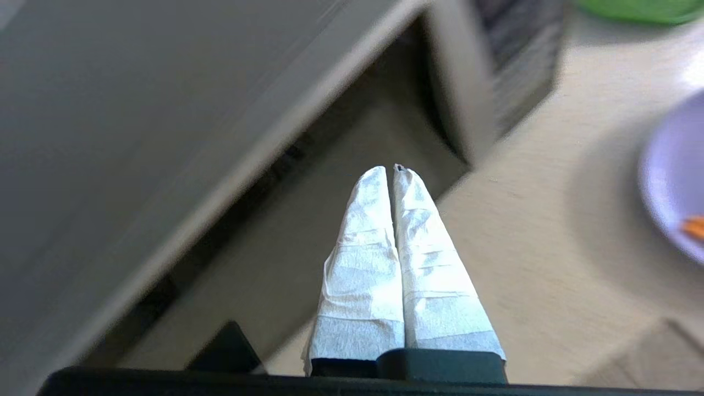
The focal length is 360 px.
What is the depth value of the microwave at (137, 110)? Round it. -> About 20 centimetres.
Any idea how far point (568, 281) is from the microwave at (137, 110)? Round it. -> About 38 centimetres.
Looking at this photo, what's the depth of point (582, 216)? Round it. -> About 35 centimetres.
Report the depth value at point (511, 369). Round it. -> About 34 centimetres.
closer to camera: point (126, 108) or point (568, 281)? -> Point (126, 108).
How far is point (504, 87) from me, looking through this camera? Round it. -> About 29 centimetres.
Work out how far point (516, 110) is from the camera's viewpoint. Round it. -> About 33 centimetres.
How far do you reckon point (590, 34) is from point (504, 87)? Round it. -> About 19 centimetres.
